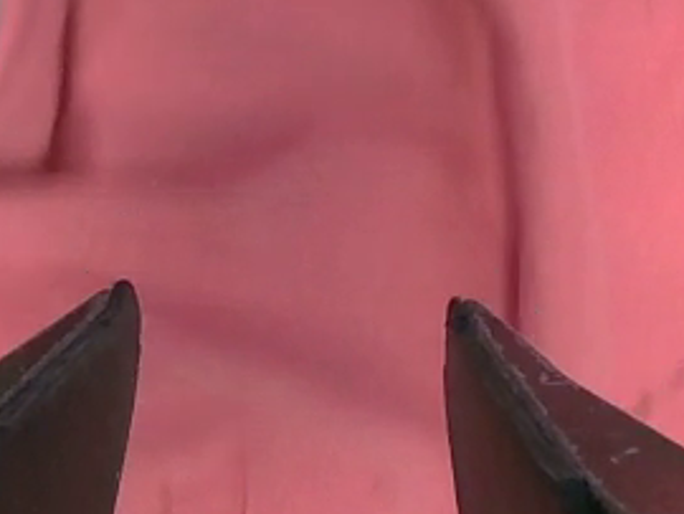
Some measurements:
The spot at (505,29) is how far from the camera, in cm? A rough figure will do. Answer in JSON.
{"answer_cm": 26}

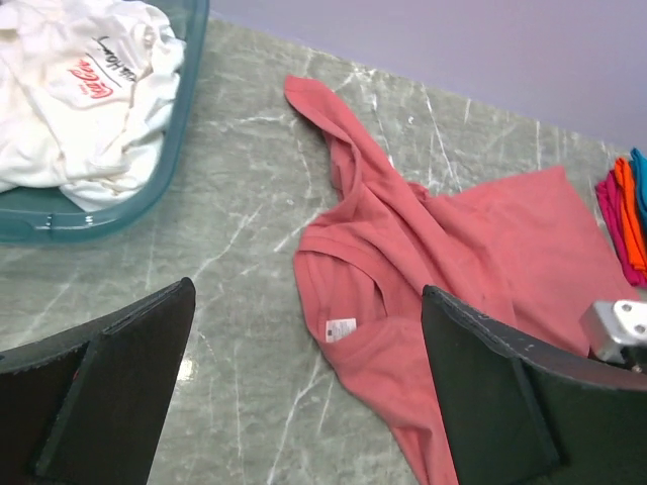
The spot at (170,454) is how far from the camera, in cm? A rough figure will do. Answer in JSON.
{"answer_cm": 32}

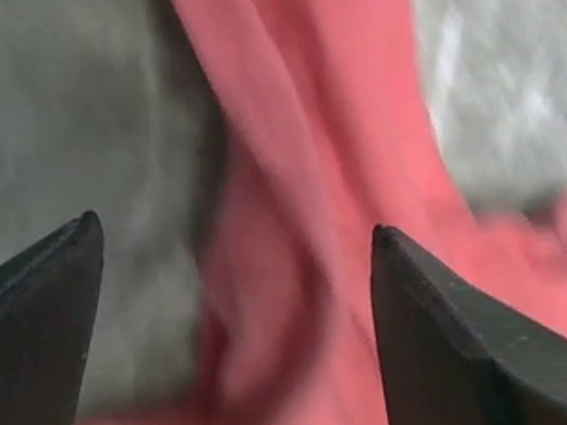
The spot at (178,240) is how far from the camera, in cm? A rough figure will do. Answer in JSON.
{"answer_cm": 24}

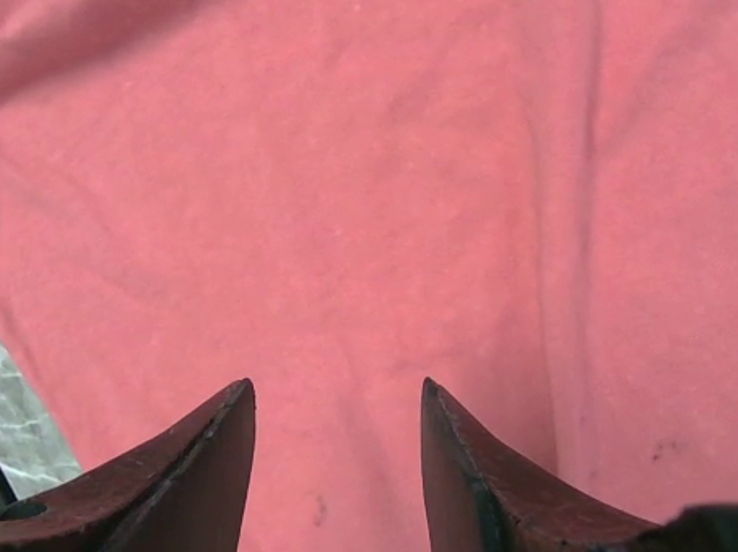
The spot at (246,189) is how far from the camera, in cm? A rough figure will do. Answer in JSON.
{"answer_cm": 26}

